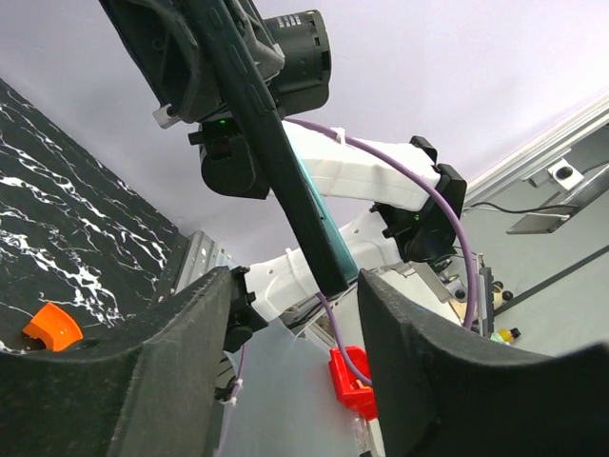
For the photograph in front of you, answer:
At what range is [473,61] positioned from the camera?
2.066ft

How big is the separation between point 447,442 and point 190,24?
137 millimetres

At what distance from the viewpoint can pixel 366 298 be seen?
12.8cm

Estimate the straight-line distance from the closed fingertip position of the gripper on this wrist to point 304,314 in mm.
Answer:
752

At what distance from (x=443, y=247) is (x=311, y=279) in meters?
0.163

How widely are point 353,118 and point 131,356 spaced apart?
0.661 m

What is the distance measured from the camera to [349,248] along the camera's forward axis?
45.3 centimetres

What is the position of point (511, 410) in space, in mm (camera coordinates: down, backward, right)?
(24, -49, 29)

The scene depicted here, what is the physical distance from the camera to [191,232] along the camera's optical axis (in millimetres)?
763

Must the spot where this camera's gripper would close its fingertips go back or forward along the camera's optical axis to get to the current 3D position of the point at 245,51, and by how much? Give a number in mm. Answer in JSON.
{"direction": "back", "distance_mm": 23}

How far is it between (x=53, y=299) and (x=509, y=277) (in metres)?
3.108

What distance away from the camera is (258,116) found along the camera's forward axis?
0.135 meters

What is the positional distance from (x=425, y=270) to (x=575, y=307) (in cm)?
229.3

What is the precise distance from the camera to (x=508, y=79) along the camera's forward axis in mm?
652

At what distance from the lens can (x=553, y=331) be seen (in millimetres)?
2434

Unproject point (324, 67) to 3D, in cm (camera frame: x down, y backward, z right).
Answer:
(-12.5, -28.3, 2.1)

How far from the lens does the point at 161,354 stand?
0.073 metres

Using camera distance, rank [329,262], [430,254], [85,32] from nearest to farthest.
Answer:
[329,262] → [430,254] → [85,32]

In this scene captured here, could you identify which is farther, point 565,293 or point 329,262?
point 565,293

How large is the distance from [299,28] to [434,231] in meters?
0.263

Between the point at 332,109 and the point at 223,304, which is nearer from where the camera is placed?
the point at 223,304

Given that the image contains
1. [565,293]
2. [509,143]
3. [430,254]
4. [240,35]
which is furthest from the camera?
[565,293]

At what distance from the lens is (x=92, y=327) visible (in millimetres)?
437

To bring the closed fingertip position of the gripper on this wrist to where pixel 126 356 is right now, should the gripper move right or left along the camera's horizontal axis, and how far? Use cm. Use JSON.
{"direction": "left", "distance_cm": 2.6}

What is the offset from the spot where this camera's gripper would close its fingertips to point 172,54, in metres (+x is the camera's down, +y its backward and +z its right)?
(-0.098, -0.018, -0.055)

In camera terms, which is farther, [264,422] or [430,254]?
[264,422]

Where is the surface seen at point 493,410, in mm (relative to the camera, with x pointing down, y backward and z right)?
(26, -53, 28)
